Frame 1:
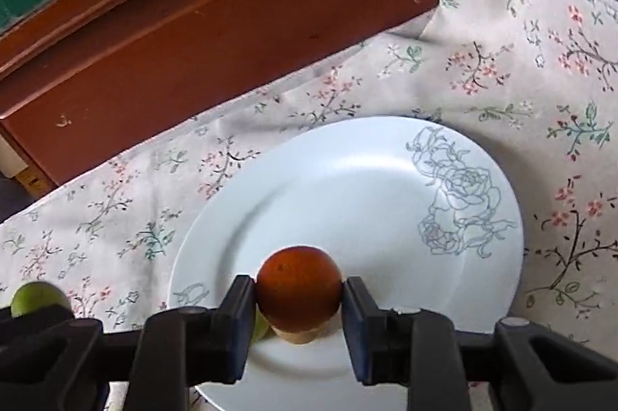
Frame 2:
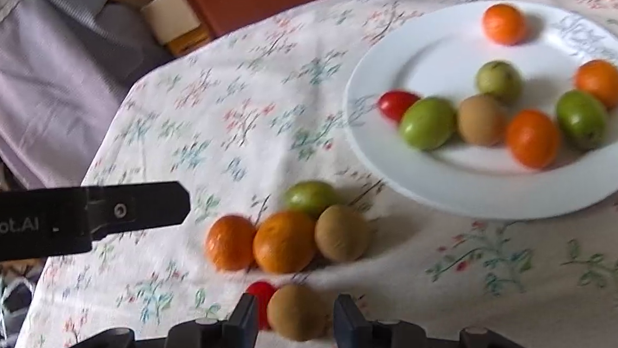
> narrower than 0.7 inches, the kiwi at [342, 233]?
No.
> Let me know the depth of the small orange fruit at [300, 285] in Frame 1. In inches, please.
Its depth is about 5.5 inches.
